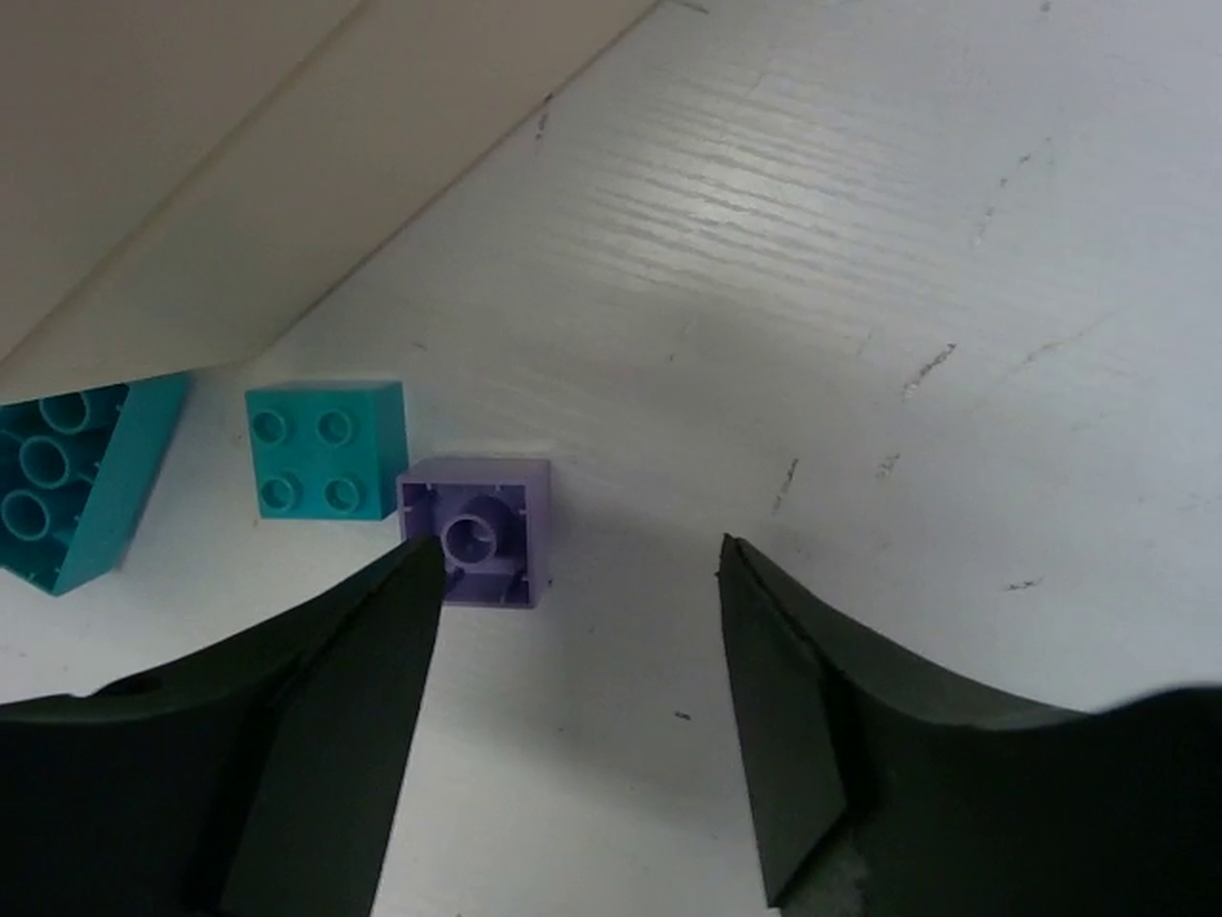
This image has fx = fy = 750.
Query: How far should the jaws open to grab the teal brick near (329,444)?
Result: ~3.5 cm
